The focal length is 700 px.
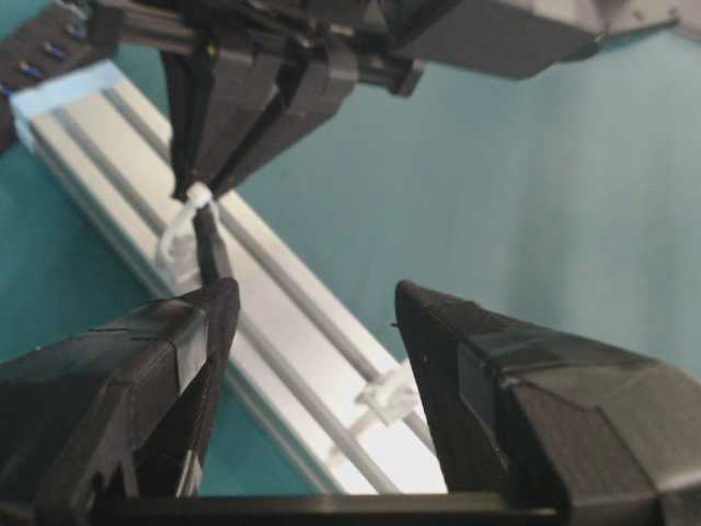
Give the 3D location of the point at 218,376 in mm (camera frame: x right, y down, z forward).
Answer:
(-24, 24, 143)

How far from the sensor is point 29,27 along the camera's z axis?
38.9cm

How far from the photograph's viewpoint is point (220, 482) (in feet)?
0.94

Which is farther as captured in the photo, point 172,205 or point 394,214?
point 394,214

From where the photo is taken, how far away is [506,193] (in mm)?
412

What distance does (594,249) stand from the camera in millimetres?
400

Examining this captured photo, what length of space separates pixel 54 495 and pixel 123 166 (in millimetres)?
273

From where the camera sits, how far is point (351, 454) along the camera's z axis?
0.904 feet

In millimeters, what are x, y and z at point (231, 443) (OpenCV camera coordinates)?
(-45, 78, 295)

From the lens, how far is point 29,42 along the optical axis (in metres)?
0.38

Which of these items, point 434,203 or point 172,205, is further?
point 434,203

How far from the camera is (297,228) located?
1.210 ft

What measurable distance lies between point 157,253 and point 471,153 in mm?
211

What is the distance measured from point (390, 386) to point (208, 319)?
166mm

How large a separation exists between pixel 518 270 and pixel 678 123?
0.640ft

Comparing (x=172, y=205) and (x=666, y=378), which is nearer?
(x=666, y=378)

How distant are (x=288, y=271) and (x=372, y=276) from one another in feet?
0.20

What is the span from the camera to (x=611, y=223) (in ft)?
1.36

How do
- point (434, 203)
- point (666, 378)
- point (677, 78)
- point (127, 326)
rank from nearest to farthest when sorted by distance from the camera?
point (666, 378), point (127, 326), point (434, 203), point (677, 78)

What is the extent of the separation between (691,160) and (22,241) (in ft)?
1.34

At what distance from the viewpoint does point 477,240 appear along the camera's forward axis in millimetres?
387

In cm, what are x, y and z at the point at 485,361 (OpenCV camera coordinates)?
(2.3, 1.6, 10.7)

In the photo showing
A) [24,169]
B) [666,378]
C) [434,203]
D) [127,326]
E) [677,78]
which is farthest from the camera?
[677,78]
